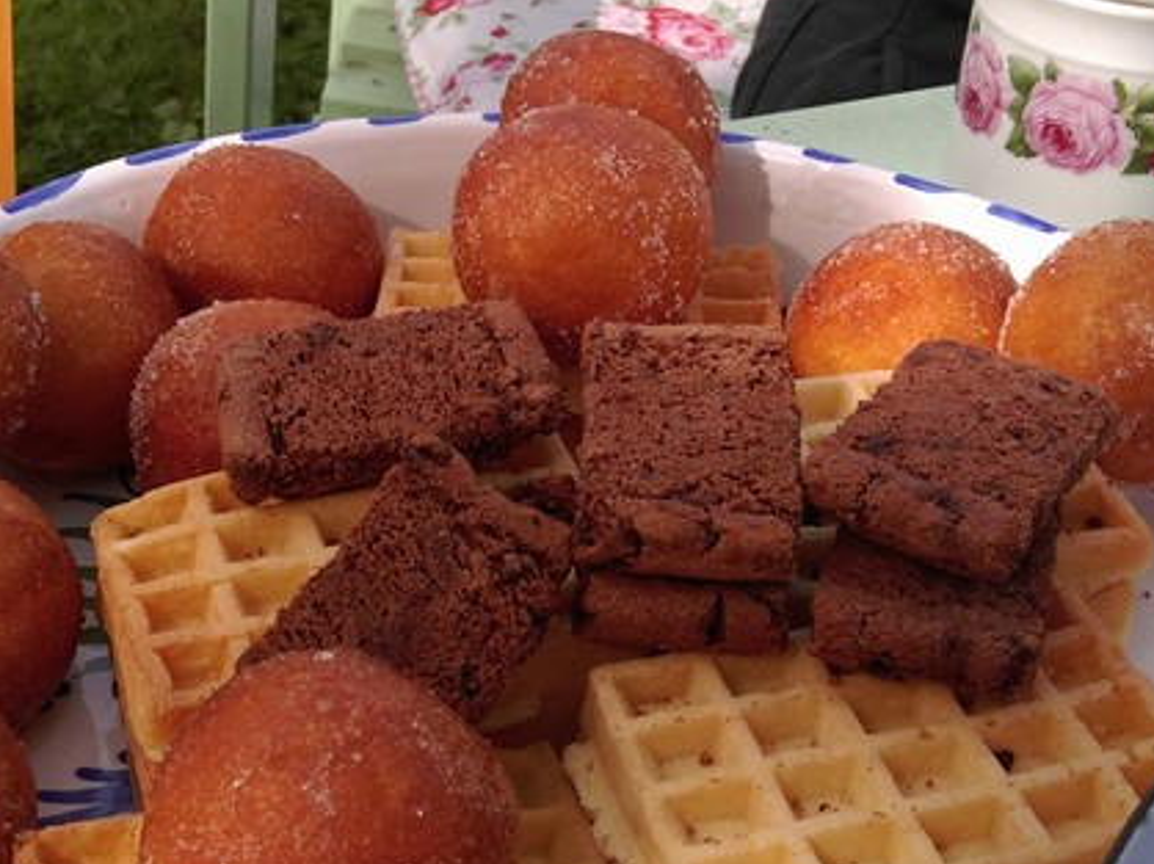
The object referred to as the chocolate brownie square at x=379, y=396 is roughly 6.5 cm long.
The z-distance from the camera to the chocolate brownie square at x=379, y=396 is 61.0 cm.
